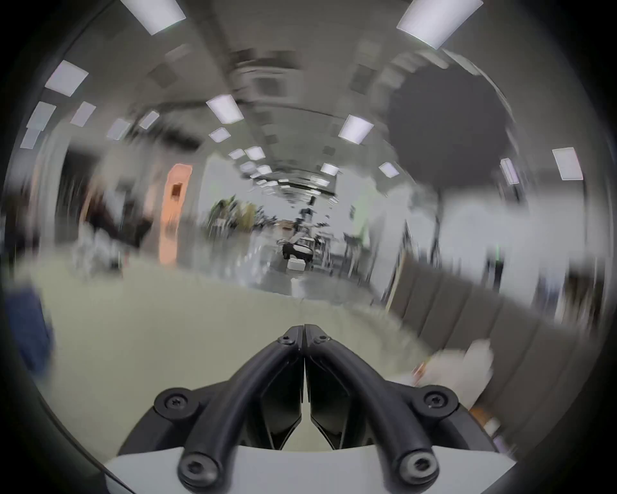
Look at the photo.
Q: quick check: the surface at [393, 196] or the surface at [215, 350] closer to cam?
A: surface at [215, 350]
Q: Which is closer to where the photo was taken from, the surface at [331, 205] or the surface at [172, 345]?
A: surface at [172, 345]
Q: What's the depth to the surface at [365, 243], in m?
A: 3.69
